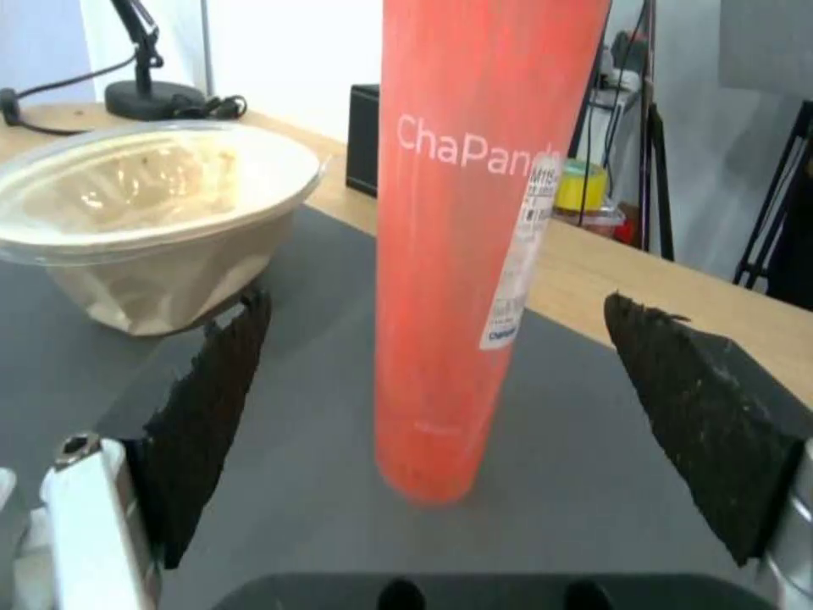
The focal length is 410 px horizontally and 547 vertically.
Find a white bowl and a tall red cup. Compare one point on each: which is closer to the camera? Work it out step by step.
White bowl: pixel (196, 202), depth ≈ 31.6 cm
Tall red cup: pixel (483, 81), depth ≈ 11.1 cm
Comparison: 11.1 < 31.6
Answer: tall red cup
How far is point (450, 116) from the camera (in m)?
0.115
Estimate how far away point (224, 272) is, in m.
0.266
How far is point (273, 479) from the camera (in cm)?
18.8
